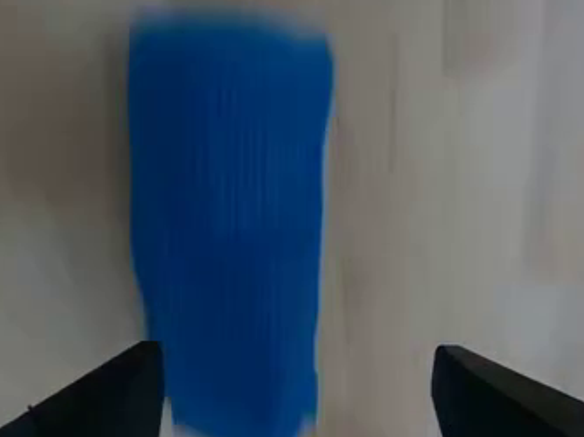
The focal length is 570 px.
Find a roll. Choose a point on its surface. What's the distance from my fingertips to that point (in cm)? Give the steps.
Where the fingertips would meet: pixel (300, 363), depth ≈ 10.9 cm
Roll: pixel (228, 228), depth ≈ 13.5 cm
Forward = object depth − fingertip depth = 13.5 − 10.9 = 2.6 cm
Right of the fingertips ≈ -1.5 cm
Down from the fingertips ≈ -2.8 cm
Straight-line distance = √(forward² + right² + down²) = √(2.6² + (-1.5)² + (-2.8)²) = 4.1 cm
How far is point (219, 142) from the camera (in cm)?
12.7
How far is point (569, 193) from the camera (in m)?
0.234
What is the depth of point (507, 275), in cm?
23.7
